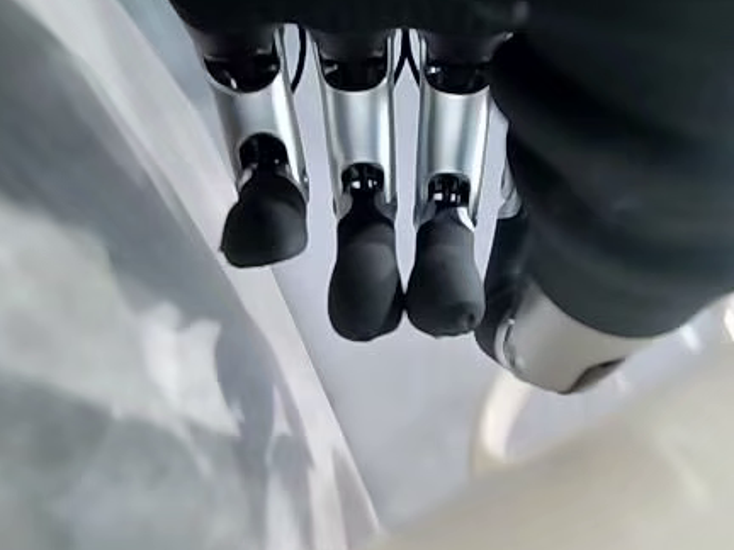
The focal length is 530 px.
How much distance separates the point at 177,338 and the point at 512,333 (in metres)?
0.063

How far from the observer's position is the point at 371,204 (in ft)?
0.447

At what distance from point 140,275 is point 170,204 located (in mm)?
39

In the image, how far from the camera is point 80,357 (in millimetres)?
71

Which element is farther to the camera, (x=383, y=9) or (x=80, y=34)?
(x=80, y=34)

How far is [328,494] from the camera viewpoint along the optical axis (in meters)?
0.147

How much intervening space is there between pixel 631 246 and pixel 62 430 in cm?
7.0

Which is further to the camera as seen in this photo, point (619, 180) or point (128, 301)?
point (128, 301)

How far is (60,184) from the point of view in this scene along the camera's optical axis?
8.1cm

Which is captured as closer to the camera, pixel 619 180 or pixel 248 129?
pixel 619 180

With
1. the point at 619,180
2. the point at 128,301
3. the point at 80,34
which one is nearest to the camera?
the point at 619,180

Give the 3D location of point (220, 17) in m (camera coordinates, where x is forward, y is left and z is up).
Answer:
(0.078, 0.020, 0.036)

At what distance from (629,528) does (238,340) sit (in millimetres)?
124

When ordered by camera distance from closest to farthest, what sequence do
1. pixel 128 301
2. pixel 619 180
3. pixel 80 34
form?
1. pixel 619 180
2. pixel 128 301
3. pixel 80 34

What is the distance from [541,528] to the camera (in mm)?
152

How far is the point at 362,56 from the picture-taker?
0.383ft

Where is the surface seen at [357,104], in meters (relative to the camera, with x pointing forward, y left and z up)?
(0.127, 0.002, 0.040)

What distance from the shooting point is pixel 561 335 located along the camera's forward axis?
9.0 cm

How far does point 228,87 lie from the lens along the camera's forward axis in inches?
4.58

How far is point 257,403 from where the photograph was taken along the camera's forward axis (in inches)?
5.11

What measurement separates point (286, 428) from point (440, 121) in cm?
8.6

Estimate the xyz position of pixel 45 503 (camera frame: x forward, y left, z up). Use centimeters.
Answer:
(5.6, 3.1, -2.2)

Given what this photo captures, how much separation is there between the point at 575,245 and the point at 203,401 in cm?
6.9
